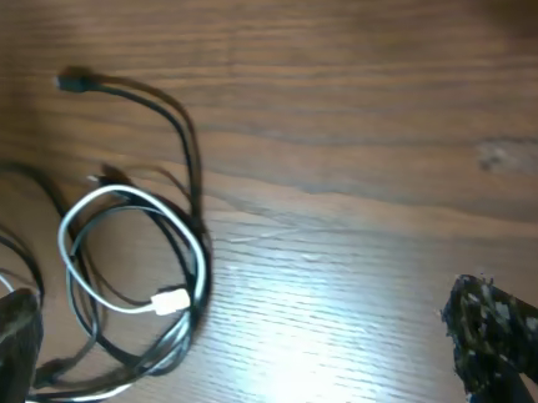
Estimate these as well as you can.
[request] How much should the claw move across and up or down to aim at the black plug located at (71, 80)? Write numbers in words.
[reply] left eleven centimetres, then up two centimetres
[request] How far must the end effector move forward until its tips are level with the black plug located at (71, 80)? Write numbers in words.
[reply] twenty centimetres
